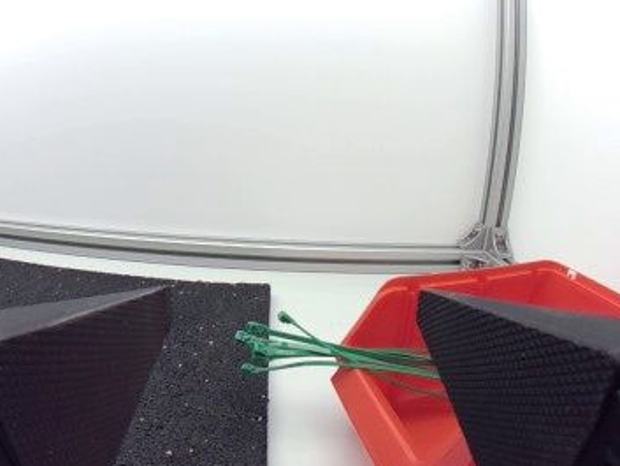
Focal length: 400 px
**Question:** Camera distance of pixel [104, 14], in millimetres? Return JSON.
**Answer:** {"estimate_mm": 512}

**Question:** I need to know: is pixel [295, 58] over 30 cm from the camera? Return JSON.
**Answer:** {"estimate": true}

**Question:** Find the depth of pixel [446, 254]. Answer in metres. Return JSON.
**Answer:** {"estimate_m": 0.643}

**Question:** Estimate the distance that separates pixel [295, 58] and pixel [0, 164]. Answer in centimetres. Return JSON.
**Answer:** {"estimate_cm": 57.2}

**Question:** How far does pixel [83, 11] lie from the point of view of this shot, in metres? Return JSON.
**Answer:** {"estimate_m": 0.505}

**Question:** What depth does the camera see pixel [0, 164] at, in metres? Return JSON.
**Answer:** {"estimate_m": 0.570}

